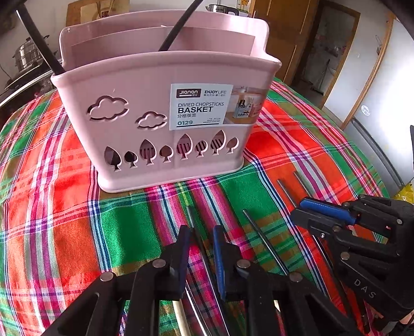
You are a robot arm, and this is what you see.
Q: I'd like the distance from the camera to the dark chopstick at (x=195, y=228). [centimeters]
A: 12.4 centimeters
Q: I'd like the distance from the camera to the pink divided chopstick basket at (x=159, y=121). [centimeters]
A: 10.4 centimeters
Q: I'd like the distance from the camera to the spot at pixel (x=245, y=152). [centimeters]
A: 18.2 centimeters
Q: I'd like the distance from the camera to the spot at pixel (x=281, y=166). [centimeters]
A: 17.9 centimeters
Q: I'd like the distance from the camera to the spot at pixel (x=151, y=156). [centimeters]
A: 12.9 centimeters
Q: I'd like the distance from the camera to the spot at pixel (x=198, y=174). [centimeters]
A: 15.5 centimeters
